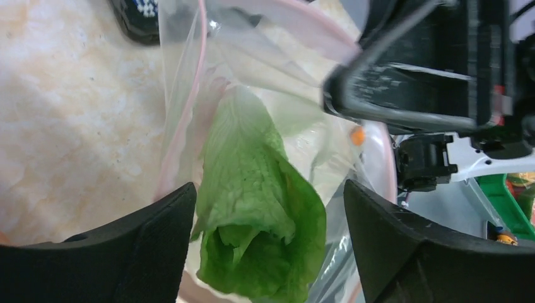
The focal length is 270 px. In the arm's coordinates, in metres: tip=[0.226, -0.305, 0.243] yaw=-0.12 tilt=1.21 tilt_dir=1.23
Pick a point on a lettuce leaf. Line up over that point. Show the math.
Lettuce leaf: at (252, 214)
Going straight down, the gripper lands at: (266, 188)
Error right in the picture ≈ -0.011 m
Error up in the picture ≈ -0.014 m
Picture right, in the arm's axes = (cos(yaw), sin(yaw)) = (cos(-0.12), sin(-0.12)) = (0.993, -0.120)
Picture up, in the arm's axes = (-sin(yaw), cos(yaw)) = (0.120, 0.993)
Move = error right · picture right + error up · picture up = -0.011 · (0.993, -0.120) + (-0.014) · (0.120, 0.993) = (-0.013, -0.013) m
New position = tip + move = (0.226, -0.305) + (-0.013, -0.013) = (0.213, -0.318) m
Length of the move = √((-0.013)² + (-0.013)²) = 0.018 m
Lined up to begin with (within 0.02 m)? 0.018 < 0.02, so yes
